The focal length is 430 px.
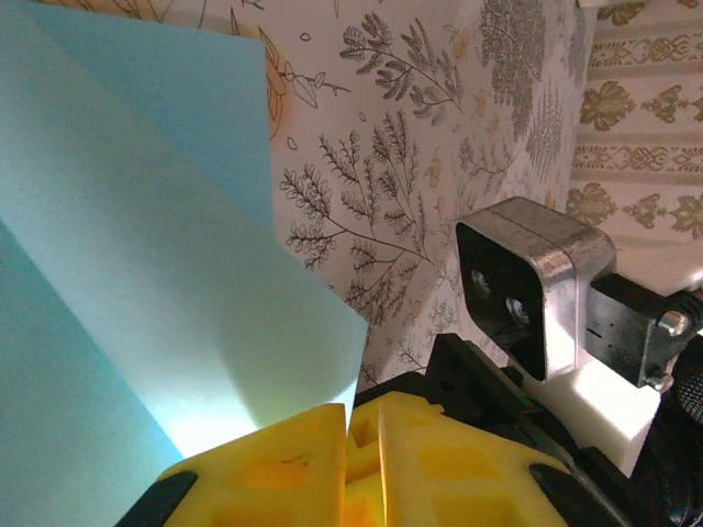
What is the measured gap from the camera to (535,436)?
0.419 ft

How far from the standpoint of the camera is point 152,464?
0.330 ft

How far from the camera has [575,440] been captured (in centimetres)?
13.5

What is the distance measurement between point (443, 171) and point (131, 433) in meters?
0.175

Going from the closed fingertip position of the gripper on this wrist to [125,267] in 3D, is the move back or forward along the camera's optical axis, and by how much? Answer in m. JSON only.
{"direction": "back", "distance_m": 0.017}

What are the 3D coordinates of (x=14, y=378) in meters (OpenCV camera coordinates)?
(-0.060, 0.020, 0.075)

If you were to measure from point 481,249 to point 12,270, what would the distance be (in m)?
0.109

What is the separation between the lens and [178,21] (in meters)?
0.089

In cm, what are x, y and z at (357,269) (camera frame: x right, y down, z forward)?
(0.1, 0.2, 16.3)

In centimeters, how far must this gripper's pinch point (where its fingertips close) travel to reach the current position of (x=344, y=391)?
0.9

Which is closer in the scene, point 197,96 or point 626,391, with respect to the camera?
point 197,96

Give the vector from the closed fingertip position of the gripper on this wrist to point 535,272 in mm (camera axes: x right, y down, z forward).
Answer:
(42, -32, 10)

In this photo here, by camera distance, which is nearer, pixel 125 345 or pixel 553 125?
pixel 125 345

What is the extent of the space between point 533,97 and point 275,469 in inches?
13.93

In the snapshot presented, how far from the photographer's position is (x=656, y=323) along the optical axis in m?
0.098

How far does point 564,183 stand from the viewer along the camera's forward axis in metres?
0.528

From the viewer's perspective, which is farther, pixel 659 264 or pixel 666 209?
pixel 666 209

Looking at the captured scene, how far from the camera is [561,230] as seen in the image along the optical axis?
11.0 centimetres

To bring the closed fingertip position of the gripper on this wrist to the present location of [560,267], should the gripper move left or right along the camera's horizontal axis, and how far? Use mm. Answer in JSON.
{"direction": "right", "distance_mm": 47}

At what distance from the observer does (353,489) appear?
0.119 m

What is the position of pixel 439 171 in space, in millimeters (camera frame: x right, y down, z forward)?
(42, -46, 213)

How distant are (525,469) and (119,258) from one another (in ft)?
0.246

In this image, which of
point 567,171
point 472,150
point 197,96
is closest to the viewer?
point 197,96

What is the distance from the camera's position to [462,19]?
0.674 ft

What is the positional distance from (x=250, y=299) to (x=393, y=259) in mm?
108

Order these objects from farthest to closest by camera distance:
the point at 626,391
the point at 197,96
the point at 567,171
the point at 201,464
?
the point at 567,171 → the point at 626,391 → the point at 197,96 → the point at 201,464

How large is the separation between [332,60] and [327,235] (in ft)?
0.179
